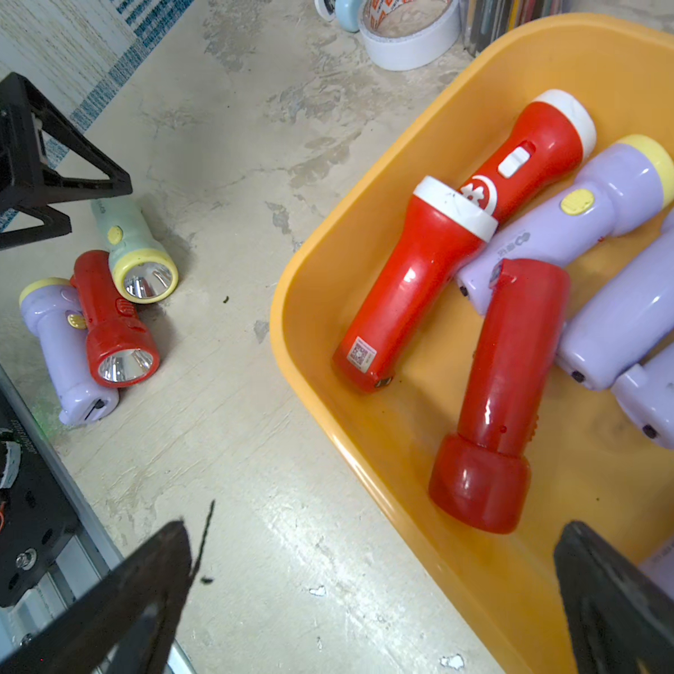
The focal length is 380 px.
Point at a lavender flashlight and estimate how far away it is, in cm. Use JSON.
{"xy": [50, 303], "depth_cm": 31.5}
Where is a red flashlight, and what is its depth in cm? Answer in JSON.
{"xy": [480, 478], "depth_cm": 17.7}
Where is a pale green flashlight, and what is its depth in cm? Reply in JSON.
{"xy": [143, 270], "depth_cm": 30.8}
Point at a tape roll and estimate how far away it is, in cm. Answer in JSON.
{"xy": [405, 52], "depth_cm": 32.3}
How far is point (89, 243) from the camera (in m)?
0.39
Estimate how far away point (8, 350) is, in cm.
37.1
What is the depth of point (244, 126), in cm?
37.4
